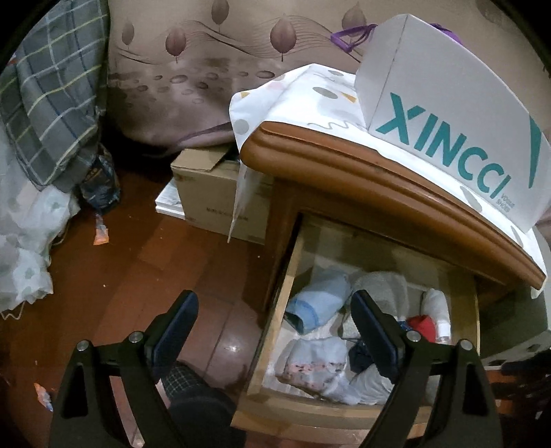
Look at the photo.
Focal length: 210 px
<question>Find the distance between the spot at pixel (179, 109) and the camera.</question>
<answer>Maybe 0.49 meters.</answer>
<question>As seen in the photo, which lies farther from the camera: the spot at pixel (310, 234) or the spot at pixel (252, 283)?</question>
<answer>The spot at pixel (252, 283) is further away.</answer>
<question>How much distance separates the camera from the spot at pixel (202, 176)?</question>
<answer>Maybe 0.47 meters.</answer>
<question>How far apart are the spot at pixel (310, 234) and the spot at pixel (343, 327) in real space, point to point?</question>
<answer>Just about 0.17 meters.</answer>
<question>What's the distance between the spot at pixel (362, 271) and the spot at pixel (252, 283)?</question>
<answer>About 0.32 meters, straight-line.</answer>
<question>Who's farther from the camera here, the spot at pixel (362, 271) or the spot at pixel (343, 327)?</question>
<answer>The spot at pixel (362, 271) is the more distant one.</answer>
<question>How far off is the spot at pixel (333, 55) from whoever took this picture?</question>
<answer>I'd estimate 0.34 meters.</answer>
